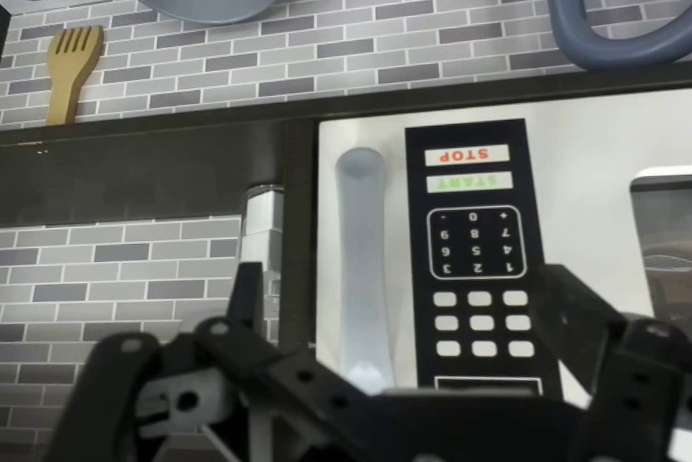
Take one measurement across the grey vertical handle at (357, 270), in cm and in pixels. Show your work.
Actual size ≈ 1.4 cm
Edge pixels: (341, 271), (383, 269)
Size in the image = √((383 − 341)² + (271 − 269)²) = 42 px
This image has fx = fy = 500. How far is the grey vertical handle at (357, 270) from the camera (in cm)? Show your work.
Depth = focal length × actual size ÷ size in the image = 500 × 1.4 ÷ 42 = 16.7 cm
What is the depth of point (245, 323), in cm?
12.1
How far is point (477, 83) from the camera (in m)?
0.203
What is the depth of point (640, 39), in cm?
23.8
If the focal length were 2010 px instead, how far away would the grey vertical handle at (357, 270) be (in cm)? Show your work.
Depth = focal length × actual size ÷ size in the image = 2010 × 1.4 ÷ 42 = 67.0 cm
